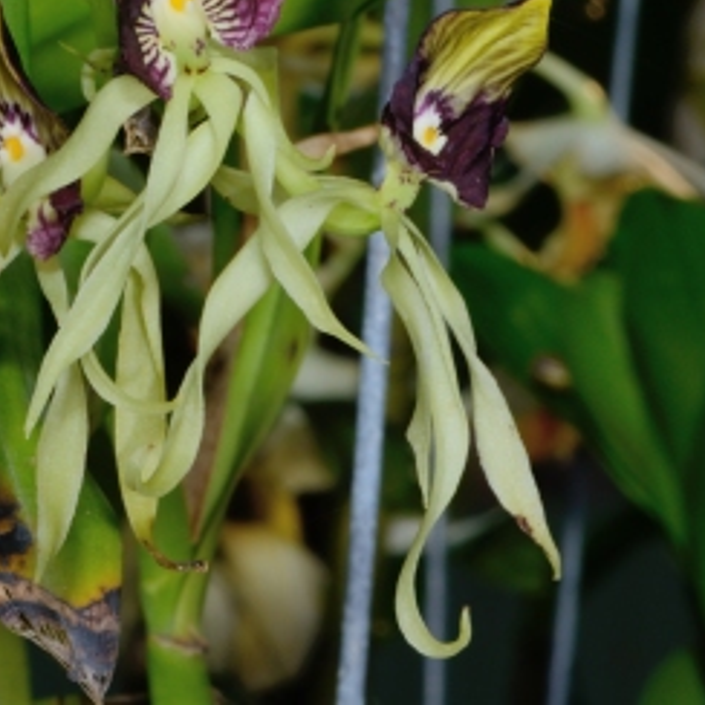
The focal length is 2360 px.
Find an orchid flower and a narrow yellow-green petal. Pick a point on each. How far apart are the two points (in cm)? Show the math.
Orchid flower: pixel (203, 111), depth ≈ 32.8 cm
Narrow yellow-green petal: pixel (429, 449), depth ≈ 34.0 cm
Gap across the image ≈ 5.8 cm
Depth gap = 34.0 - 32.8 = 1.2 cm
Total distance = sqrt(gap across the image^2 + depth gap^2) = sqrt(5.8^2 + 1.2^2) = 5.9 cm
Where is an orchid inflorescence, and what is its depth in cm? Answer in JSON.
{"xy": [278, 186], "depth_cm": 33.7}
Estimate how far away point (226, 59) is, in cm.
32.2
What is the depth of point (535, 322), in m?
0.549
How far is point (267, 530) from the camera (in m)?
0.617
